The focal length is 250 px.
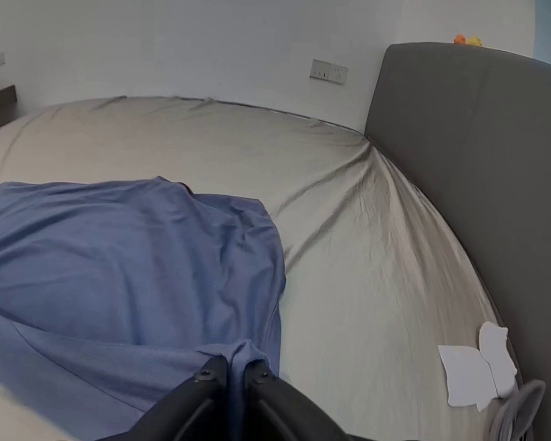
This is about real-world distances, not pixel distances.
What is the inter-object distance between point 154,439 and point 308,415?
0.045m

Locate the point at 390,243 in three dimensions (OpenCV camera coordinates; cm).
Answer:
(21.7, 3.8, 43.4)

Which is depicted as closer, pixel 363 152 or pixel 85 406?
pixel 85 406

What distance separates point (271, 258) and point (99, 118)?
965mm

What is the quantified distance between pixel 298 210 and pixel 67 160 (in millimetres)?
587

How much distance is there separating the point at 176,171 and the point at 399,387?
0.536 m

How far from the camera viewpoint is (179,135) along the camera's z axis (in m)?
0.673

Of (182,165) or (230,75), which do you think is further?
(230,75)

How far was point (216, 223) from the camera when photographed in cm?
34.6

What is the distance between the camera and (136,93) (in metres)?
1.093

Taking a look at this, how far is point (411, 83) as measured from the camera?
0.769m

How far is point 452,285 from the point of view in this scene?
38.1 centimetres

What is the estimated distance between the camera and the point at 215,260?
29.8 cm

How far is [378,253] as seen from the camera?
1.324 feet

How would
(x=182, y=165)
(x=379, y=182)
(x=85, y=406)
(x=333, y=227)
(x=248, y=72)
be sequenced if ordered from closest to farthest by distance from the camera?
(x=85, y=406)
(x=333, y=227)
(x=182, y=165)
(x=379, y=182)
(x=248, y=72)

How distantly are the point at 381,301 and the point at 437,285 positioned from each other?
149 mm

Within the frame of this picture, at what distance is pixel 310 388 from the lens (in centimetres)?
20.4

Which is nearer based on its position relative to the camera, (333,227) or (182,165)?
(333,227)

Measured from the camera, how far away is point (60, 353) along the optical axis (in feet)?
0.487

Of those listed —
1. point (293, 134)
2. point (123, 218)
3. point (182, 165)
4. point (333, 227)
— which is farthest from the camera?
point (293, 134)

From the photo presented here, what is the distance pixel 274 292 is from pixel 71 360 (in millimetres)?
231

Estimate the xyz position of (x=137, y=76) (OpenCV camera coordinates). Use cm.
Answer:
(-68.9, -80.4, 104.0)

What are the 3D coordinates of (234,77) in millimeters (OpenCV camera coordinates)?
(-175, -715, 1097)
